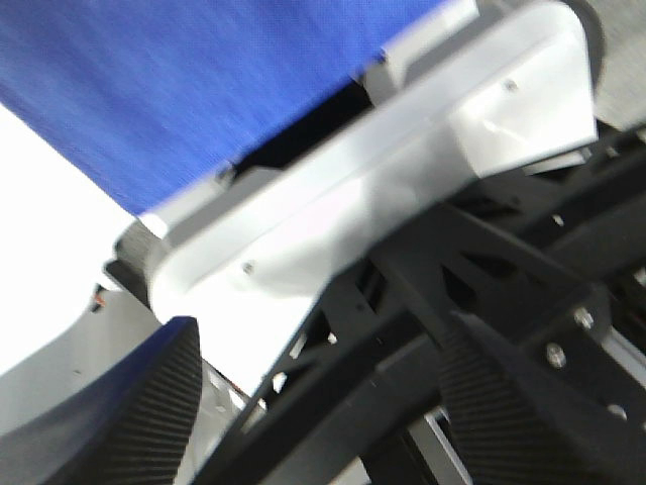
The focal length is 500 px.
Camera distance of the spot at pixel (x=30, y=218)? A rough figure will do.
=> The z-distance from the camera to the spot at pixel (x=30, y=218) is 0.19 m.
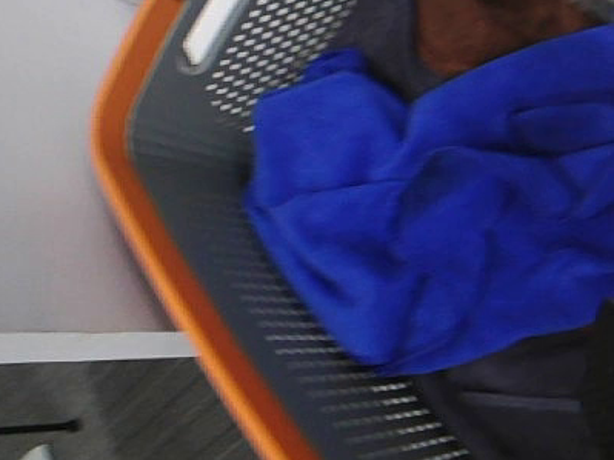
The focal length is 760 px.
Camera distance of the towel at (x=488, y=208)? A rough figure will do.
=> The z-distance from the camera to the towel at (x=488, y=208) is 0.44 m.
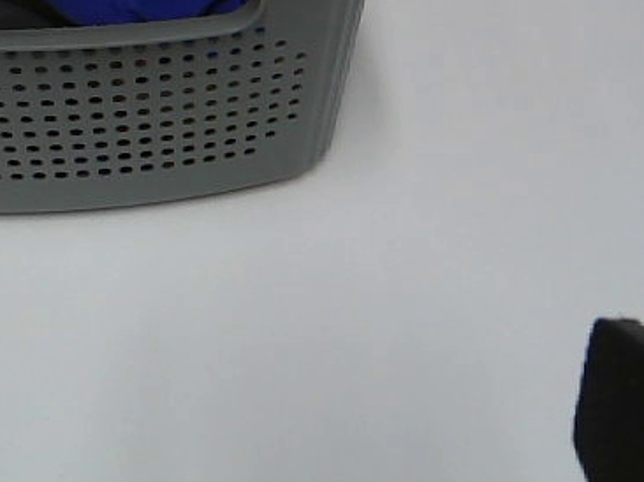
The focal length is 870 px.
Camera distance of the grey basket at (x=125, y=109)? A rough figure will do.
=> The z-distance from the camera to the grey basket at (x=125, y=109) is 0.38 m.
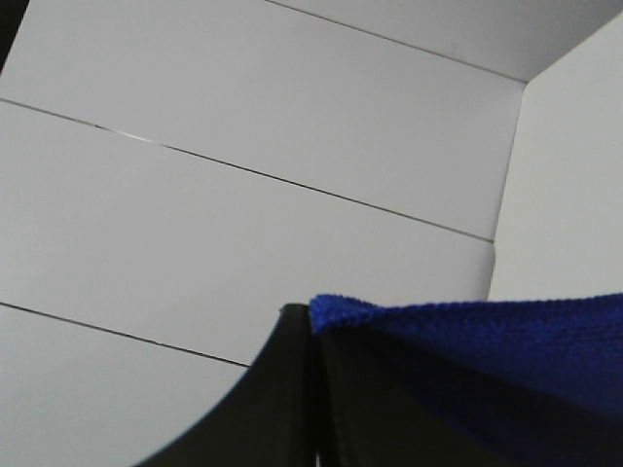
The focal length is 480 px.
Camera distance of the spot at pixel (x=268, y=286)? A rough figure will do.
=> The z-distance from the camera to the spot at pixel (x=268, y=286) is 1.03 m.
